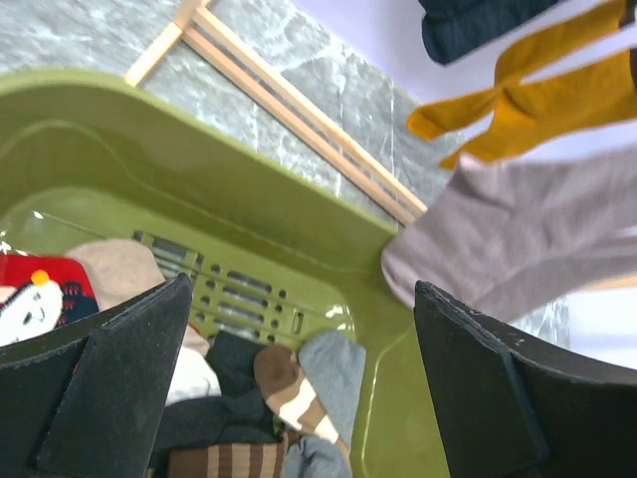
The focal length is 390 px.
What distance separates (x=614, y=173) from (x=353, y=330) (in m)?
0.30

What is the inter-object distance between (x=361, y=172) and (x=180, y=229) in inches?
10.05

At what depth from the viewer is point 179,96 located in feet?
1.35

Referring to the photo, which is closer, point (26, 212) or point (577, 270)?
point (577, 270)

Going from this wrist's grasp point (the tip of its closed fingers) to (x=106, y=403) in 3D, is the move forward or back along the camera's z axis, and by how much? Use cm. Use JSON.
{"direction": "back", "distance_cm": 5.8}

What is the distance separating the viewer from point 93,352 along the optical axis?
86 millimetres

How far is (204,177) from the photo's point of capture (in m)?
0.29

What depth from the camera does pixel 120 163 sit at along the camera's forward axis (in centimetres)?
28.4

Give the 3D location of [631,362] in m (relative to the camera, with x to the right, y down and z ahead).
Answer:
(0.597, 0.231, 0.732)

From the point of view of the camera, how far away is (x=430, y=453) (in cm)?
32.4

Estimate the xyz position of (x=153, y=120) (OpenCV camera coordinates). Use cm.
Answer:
(-9.9, -7.3, 23.4)

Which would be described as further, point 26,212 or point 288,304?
point 288,304

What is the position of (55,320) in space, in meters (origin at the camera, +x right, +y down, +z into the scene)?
(-0.176, 0.053, 0.260)

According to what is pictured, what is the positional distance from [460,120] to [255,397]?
402 millimetres

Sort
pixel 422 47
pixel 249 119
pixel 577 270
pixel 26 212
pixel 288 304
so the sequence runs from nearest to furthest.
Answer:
pixel 577 270, pixel 26 212, pixel 288 304, pixel 249 119, pixel 422 47

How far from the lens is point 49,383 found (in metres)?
0.07

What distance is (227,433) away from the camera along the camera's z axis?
1.016ft

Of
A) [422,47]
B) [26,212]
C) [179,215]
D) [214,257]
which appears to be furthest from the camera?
[422,47]

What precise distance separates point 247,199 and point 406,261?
0.14 metres

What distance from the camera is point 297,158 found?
48.5 centimetres

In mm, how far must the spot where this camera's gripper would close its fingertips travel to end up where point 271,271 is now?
262

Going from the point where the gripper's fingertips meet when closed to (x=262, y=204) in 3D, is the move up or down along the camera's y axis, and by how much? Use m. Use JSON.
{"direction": "up", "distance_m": 0.047}

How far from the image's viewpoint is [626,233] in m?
0.22

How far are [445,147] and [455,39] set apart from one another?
0.25 m

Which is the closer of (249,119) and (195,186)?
(195,186)

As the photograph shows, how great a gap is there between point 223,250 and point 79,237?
4.84 inches

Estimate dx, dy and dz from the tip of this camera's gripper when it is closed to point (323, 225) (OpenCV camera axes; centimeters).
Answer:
(1.1, -3.1, 16.9)
